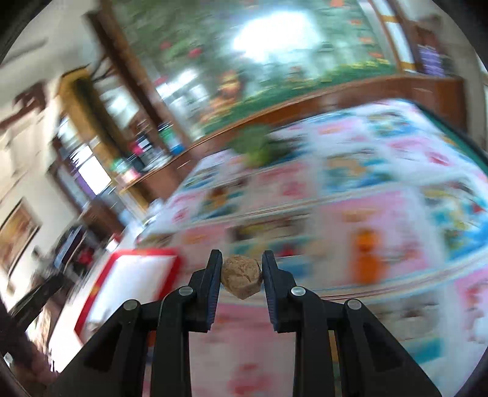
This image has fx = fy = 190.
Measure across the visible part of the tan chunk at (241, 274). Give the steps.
Real size ≈ 2.6 cm
Edges: (236, 297), (246, 256)
Size in pixels = √((246 − 236)² + (297 − 256)²) = 42 px
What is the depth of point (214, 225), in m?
0.356
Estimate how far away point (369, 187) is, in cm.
23.0
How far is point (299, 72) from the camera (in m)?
0.971
